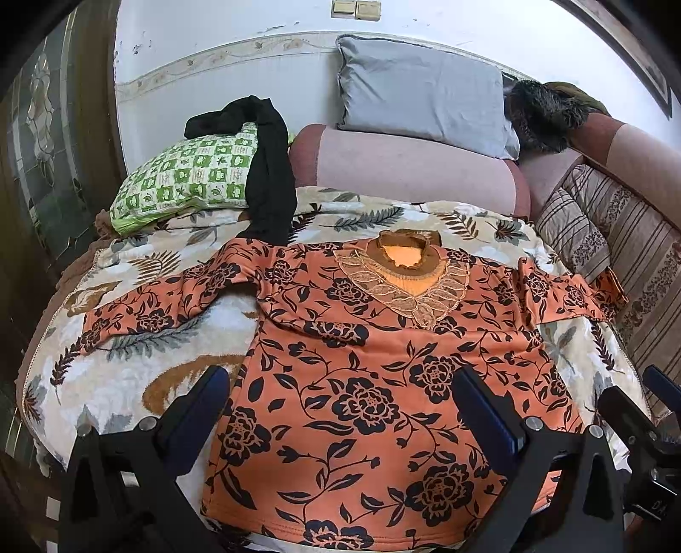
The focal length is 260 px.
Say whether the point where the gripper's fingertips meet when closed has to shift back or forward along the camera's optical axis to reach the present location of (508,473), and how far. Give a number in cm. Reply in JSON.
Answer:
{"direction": "back", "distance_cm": 7.7}

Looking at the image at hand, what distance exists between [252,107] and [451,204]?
0.652 meters

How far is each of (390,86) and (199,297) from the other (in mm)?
788

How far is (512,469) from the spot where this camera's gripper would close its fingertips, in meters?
0.096

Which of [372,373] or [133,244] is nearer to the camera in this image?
[372,373]

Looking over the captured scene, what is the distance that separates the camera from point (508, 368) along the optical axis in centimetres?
31.9

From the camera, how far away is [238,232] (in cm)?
54.4

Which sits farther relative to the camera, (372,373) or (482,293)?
(482,293)

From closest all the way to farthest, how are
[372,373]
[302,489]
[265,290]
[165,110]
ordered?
1. [302,489]
2. [372,373]
3. [265,290]
4. [165,110]

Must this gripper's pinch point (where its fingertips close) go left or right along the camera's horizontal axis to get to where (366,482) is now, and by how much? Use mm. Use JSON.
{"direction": "right", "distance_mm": 27}

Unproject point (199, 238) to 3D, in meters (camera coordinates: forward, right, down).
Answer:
(0.529, -0.320, -0.124)

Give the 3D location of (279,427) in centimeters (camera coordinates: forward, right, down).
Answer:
(25.0, -6.4, 14.6)

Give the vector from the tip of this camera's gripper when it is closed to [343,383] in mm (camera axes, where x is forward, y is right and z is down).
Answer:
(161, 6, 71)

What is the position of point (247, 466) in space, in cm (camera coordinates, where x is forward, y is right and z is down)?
(21.3, -9.3, 17.8)

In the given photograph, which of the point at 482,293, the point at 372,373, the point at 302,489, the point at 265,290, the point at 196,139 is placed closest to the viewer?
the point at 302,489

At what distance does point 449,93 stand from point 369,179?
0.432 meters

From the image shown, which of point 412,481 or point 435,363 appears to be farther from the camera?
point 435,363

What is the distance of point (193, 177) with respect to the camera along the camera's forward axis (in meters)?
0.502

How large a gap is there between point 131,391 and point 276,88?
0.988 metres

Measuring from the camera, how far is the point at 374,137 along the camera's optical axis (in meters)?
0.688

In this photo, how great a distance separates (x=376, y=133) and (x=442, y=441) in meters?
0.808

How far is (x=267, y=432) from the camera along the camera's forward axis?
24.4 centimetres

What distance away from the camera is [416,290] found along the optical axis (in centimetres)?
44.4

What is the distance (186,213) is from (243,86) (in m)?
0.581

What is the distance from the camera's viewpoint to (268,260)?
18.28 inches

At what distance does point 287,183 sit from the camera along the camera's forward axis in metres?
0.594

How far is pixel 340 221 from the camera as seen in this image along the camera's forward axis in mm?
615
